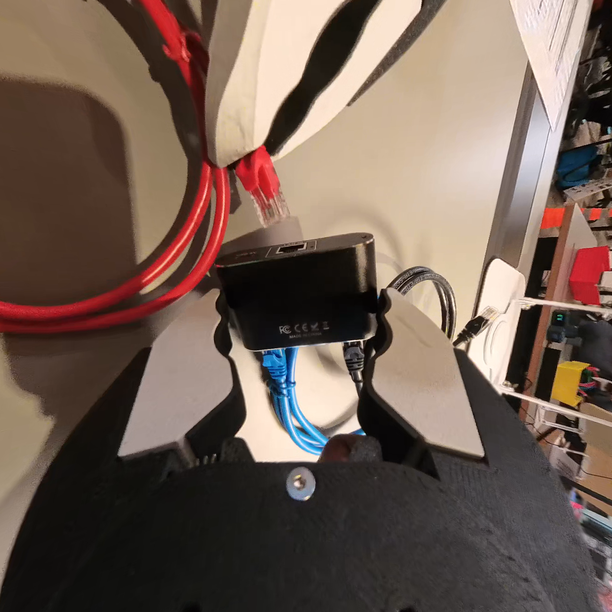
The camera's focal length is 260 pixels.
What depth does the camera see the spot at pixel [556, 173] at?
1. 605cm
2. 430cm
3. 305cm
3

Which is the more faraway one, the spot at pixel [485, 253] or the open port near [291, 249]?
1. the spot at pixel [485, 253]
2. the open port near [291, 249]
1

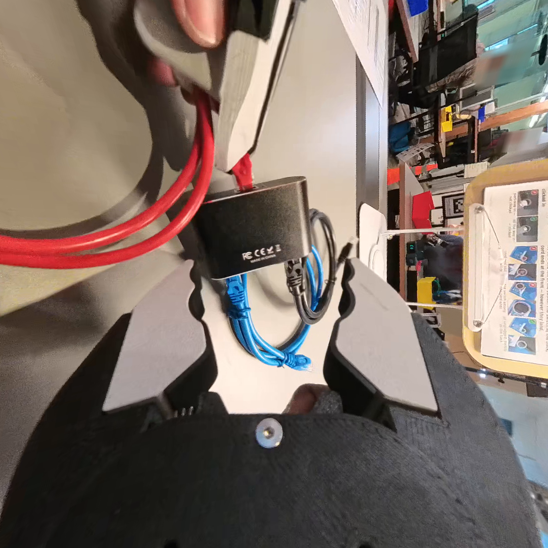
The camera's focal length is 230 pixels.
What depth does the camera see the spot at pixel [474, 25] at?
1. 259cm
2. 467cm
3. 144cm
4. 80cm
1

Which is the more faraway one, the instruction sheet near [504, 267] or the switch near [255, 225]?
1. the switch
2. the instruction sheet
2

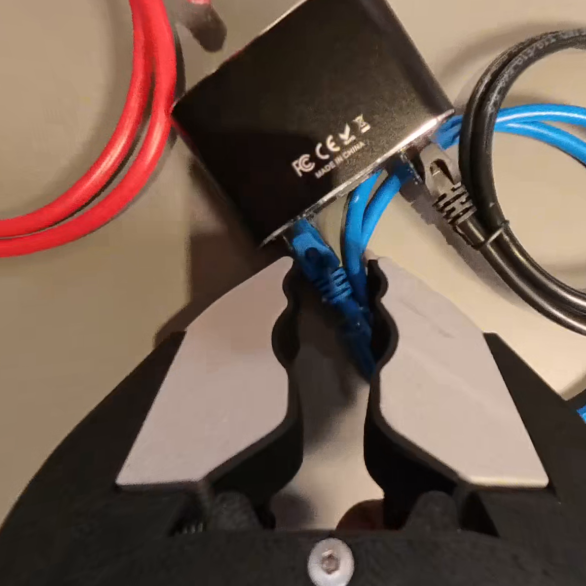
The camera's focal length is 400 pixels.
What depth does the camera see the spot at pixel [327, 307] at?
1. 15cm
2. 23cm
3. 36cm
1

